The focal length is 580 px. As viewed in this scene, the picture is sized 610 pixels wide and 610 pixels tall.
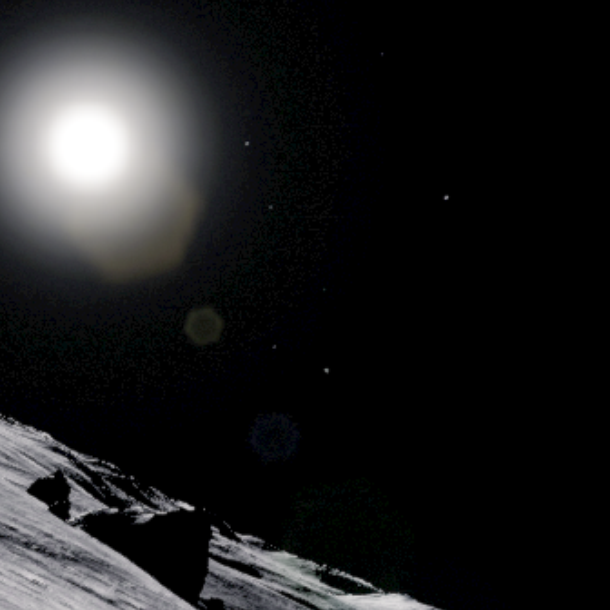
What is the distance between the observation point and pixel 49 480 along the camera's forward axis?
6514 centimetres

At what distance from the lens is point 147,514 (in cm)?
4573

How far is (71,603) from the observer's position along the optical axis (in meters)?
16.9

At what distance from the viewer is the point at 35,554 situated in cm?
2143

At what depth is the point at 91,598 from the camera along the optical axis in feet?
62.2

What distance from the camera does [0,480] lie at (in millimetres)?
42299

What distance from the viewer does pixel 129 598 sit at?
22078mm

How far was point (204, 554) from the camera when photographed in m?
43.4

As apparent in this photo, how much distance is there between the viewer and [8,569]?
17.2 m
